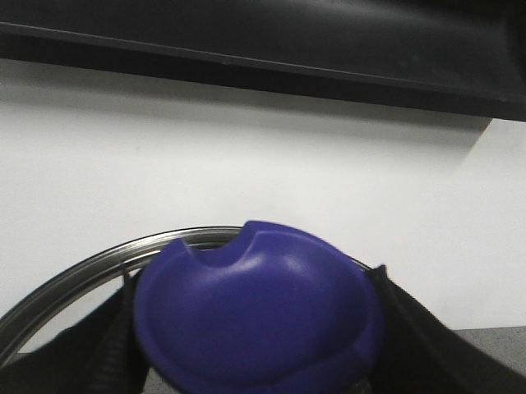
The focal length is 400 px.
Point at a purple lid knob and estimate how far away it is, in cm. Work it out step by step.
Position in the image: (273, 312)
Opposite edges: (134, 307), (380, 307)
Size in pixels = 380 - 134 = 246 px
True size ≈ 5.7 cm
Depth = focal length * true size / size in pixels = 400 * 5.7 / 246 = 9.3 cm
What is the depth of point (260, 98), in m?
0.380
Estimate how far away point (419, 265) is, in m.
0.490
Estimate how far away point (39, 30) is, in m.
0.259
